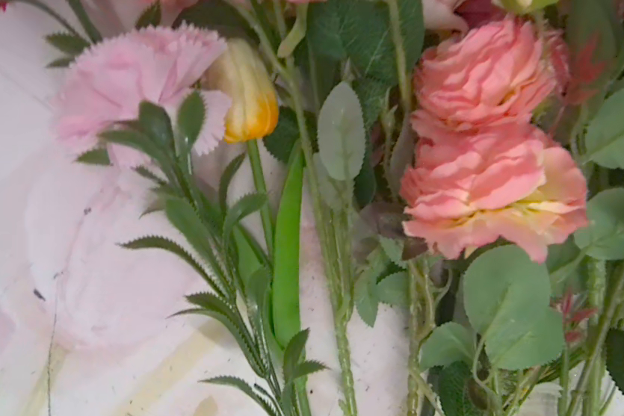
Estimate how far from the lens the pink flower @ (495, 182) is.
186 millimeters
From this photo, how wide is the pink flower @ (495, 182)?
42 millimeters
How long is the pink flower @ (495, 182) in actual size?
71 millimeters
